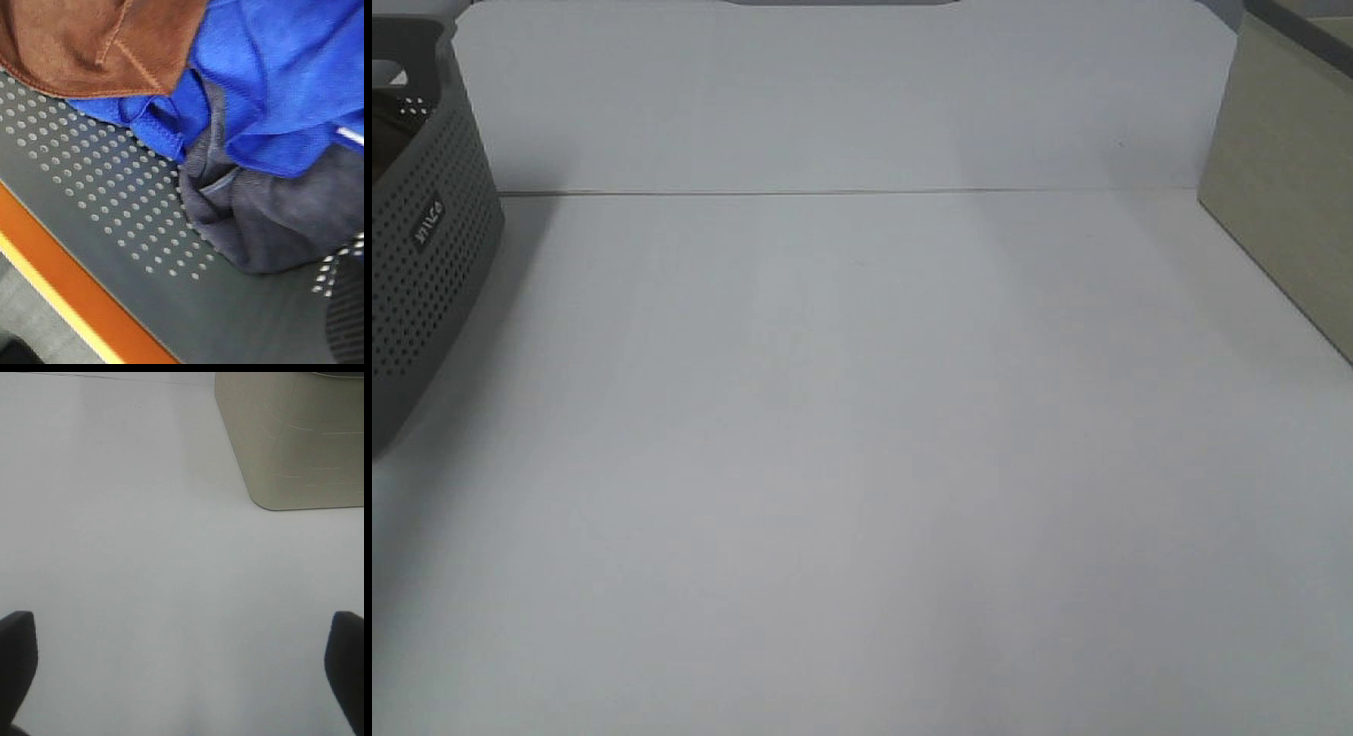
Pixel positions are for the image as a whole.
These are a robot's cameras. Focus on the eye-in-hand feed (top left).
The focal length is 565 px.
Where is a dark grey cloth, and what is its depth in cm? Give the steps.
Pixel: (278, 221)
Opposite edges: (186, 160), (353, 236)
Apparent size = √((353 - 186)² + (236 - 160)²) = 183 px
Real size ≈ 10.5 cm
Depth = focal length · real size / apparent size = 565 · 10.5 / 183 = 32.4 cm
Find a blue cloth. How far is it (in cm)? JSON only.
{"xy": [313, 58], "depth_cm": 28.4}
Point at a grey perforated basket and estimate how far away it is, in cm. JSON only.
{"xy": [84, 186], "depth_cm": 32.9}
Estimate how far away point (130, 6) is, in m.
0.281
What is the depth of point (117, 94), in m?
0.331
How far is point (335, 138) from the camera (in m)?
0.298
